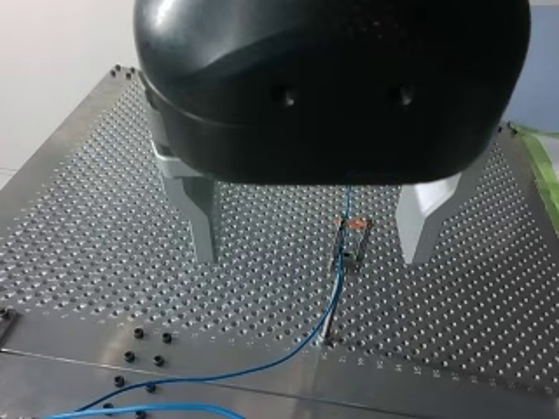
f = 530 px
1. I need to know: is the surface at (x=30, y=135) over 2.5 m from the camera?
No.
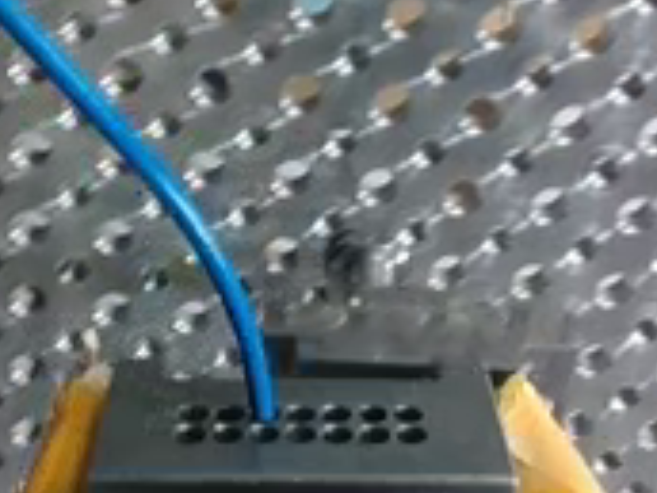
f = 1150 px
2. I need to know: is the black connector seen at (x=299, y=437) over 0.049 m from the camera?
Yes.
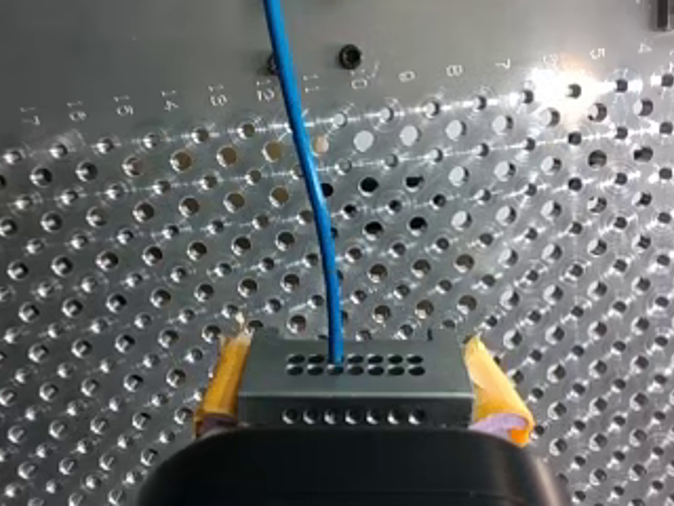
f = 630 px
3. I need to know: is the surface at (x=662, y=100) over 0.59 m from the camera?
No.
